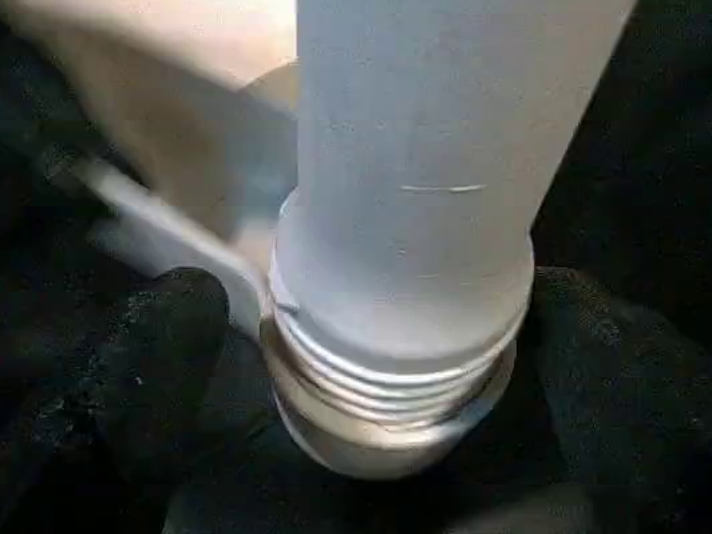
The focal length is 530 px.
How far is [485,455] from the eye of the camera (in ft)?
0.464

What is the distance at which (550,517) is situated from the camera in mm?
135

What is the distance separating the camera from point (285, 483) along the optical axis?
5.29 inches

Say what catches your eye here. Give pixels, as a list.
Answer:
- threaded leg [406,262]

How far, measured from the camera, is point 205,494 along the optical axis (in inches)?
5.18

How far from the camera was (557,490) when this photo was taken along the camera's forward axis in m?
0.138

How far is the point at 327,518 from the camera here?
0.429 ft

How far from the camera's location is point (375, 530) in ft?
0.427
